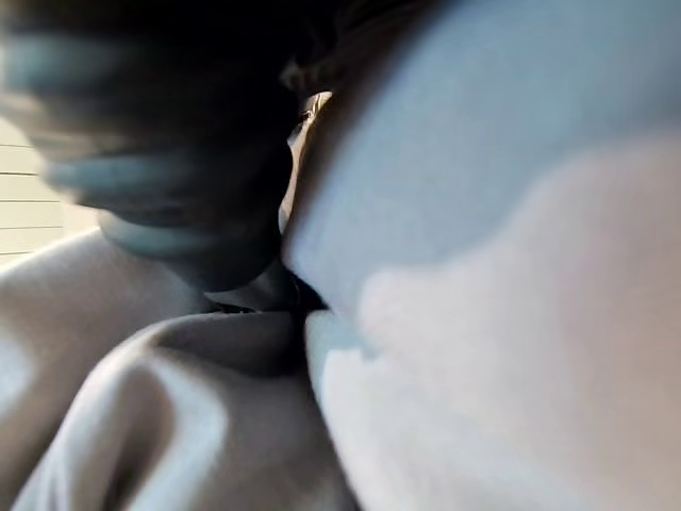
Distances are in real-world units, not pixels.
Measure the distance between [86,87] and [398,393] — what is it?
82 millimetres

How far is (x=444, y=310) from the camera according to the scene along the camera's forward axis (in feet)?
0.210

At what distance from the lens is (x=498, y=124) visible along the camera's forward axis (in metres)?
0.057

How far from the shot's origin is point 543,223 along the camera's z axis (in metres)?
0.052

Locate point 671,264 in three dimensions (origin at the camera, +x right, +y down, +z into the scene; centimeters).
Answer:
(4.6, -0.1, 4.4)

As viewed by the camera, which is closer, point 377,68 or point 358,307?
point 377,68

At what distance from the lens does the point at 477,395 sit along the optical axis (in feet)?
0.204

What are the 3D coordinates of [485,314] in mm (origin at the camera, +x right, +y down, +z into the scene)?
(28, 8, 59)

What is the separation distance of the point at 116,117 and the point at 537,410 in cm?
9.9

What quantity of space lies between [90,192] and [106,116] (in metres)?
0.020

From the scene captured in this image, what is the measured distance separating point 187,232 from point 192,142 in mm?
23

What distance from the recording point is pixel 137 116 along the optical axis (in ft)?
0.207

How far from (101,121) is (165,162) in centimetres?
1.3

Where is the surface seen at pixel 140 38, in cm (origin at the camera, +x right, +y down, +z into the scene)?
(-3.0, -3.8, 5.5)

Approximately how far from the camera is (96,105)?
0.197 ft

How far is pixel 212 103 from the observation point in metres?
0.067

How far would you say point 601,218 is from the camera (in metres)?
0.048

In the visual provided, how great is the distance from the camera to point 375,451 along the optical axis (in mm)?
73
